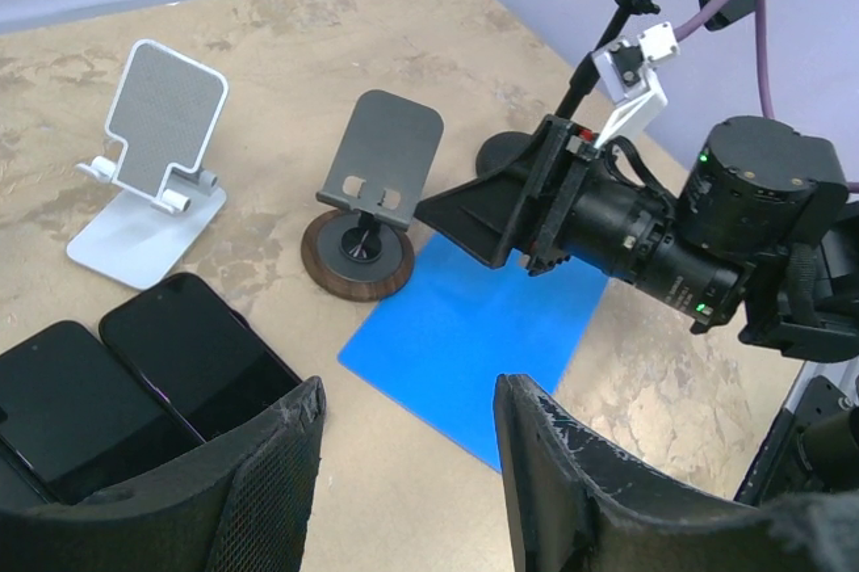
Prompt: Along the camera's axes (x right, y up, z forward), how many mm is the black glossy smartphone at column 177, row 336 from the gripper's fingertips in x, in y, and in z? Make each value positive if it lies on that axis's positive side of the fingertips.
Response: (-176, -5, 230)

